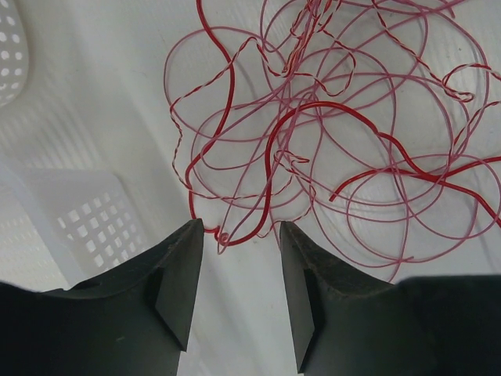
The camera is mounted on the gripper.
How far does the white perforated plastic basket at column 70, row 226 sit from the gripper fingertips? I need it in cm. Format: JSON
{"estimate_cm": 9.1}
